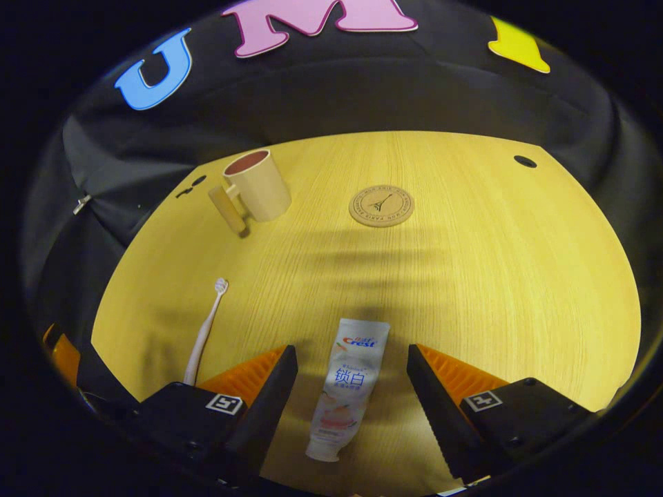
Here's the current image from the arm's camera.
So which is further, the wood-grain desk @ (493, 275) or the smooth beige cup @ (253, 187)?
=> My answer is the smooth beige cup.
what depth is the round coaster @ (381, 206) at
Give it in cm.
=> 29.7 cm.
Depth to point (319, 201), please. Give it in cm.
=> It's roughly 33.8 cm from the lens.
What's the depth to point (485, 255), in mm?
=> Around 208 mm.
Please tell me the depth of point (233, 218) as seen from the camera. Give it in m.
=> Roughly 0.288 m from the viewpoint.
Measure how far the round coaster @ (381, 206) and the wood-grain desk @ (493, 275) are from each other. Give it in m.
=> Just about 0.179 m.
